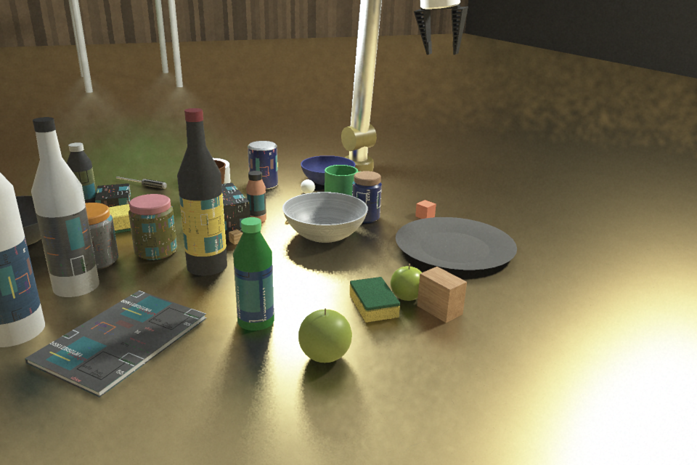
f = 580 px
Q: How far is the book located at (115, 342) from where the picture was taken (m)? Just the number.
A: 0.88
Q: How far is the block located at (425, 209) from where the picture was taken (m)? Just the number.
A: 1.33
Q: How far is the screwdriver located at (148, 182) from where the picture was taken (m)? Just the number.
A: 1.48
Q: How far is the bottle located at (82, 171) from where the picture was taken (m)? Just the number.
A: 1.34
Q: How far is the spot at pixel (338, 191) from where the picture was taken (m)? Just the number.
A: 1.36
Q: How far is the spot at pixel (97, 171) from where the picture was taken (m)? Just the number.
A: 1.59
